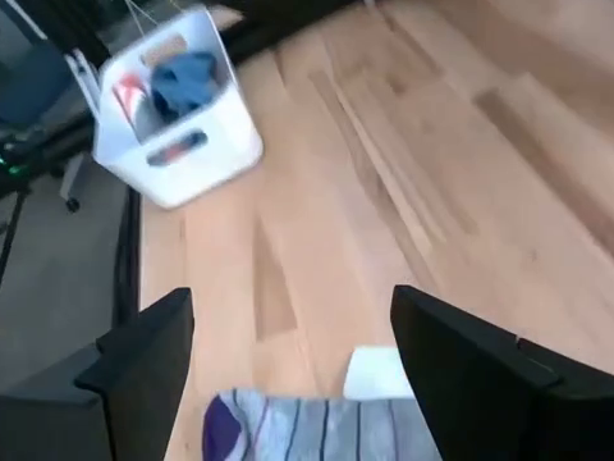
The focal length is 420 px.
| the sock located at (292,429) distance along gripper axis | 85 millimetres |
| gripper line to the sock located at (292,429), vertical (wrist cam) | down by 134 millimetres |
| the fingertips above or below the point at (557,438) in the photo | above |
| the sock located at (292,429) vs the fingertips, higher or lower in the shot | lower |
